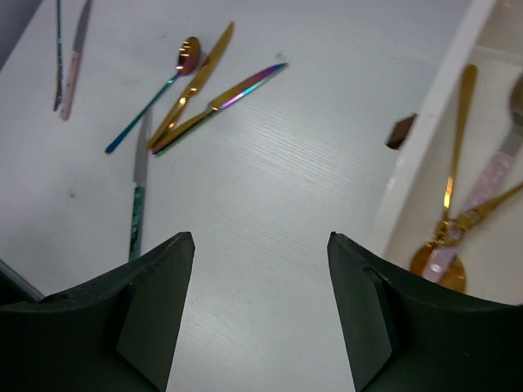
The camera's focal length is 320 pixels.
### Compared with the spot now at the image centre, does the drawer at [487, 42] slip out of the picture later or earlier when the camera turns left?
earlier

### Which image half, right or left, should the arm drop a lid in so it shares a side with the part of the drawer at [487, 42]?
right

